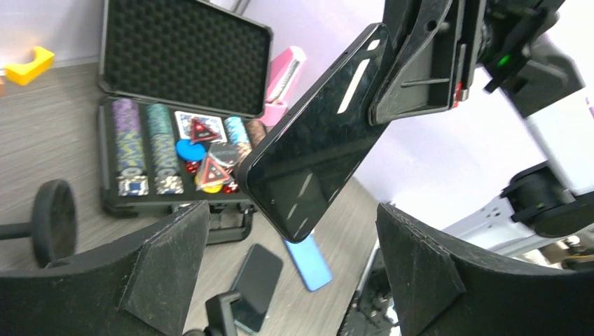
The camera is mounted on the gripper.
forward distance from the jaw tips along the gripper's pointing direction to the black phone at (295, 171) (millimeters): 27
